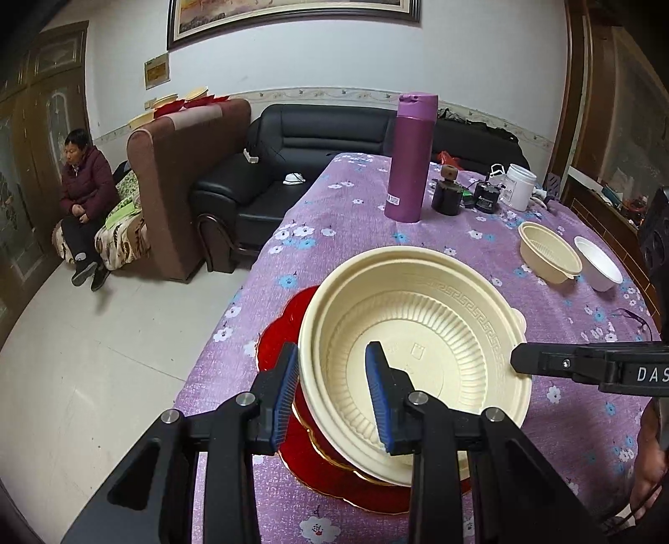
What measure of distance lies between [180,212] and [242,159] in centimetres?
51.9

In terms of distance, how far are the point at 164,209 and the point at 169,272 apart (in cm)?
44.1

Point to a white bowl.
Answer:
[598,264]

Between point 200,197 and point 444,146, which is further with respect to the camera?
point 444,146

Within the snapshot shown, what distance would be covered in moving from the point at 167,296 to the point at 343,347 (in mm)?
1491

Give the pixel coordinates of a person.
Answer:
[84, 188]

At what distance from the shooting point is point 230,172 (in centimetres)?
124.4

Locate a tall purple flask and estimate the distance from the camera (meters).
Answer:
[410,159], 0.355 meters

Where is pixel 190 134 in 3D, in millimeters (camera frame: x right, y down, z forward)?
(-726, -741, 992)

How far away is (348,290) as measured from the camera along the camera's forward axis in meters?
0.16

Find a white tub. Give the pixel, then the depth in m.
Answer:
(519, 186), 0.496 m

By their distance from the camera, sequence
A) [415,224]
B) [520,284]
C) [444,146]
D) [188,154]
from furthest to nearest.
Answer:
[444,146] > [188,154] > [415,224] > [520,284]

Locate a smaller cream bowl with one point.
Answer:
(548, 255)

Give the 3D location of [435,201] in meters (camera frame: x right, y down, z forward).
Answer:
(0.201, -0.159, 0.467)

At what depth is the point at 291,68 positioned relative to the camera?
1.31 m

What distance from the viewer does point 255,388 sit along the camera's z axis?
89 mm

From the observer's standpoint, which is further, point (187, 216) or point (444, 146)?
point (444, 146)

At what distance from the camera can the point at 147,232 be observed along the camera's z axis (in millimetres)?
1105

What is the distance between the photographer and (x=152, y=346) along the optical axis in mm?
1035

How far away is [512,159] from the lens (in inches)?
49.66

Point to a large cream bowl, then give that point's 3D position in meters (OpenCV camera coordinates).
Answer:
[418,335], at (0.062, 0.039, 0.178)

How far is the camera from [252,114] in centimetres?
153.4

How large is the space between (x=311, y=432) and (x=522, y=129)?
2198 mm
